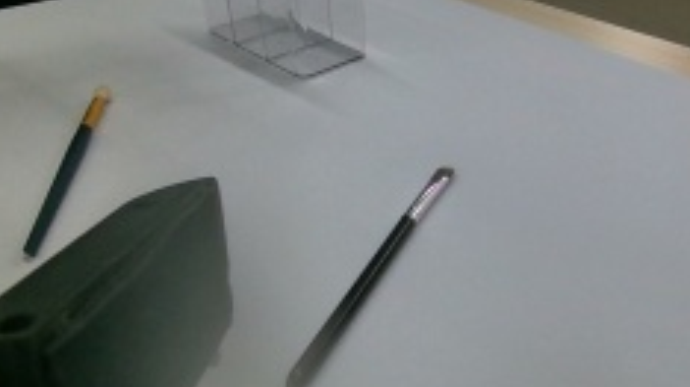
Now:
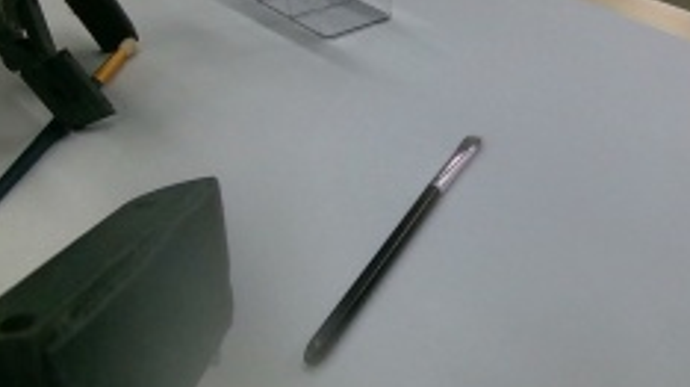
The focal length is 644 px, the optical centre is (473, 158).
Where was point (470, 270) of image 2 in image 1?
[446, 294]
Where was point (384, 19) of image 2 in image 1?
[359, 57]
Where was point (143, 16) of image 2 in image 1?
[124, 63]
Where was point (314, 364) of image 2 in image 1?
out of view
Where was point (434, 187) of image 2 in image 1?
[409, 217]
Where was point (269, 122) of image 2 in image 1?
[249, 161]
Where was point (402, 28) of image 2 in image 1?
[376, 65]
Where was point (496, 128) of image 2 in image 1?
[470, 158]
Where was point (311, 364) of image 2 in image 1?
out of view
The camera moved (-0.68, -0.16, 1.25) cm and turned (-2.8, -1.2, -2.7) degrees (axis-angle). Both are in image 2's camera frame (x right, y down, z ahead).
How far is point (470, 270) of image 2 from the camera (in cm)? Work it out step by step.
Match in image 1: (446, 294)
Lens distortion: small
Corrected for the turn = (446, 294) rotated by (2.8, 1.2, 2.7) degrees = (454, 260)
Parallax in x = 454 - 470 = -16 px
Pixels from centre = 454 - 473 = -19 px
Depth = (focal length * move right - pixels from centre * move ahead) / parallax = (644 * (-0.68) - (-19) * 1.25) / (-16) = (-437.92 - (-23.75)) / (-16) = -414.17 / (-16) = 25.9 cm
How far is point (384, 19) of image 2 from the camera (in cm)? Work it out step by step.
Match in image 1: (359, 57)
Lens distortion: small
Corrected for the turn = (359, 57) rotated by (2.8, 1.2, 2.7) degrees = (378, 20)
Parallax in x = 378 - 384 = -6 px, too small to triangulate
Depth by eye ≈ 44.9 cm
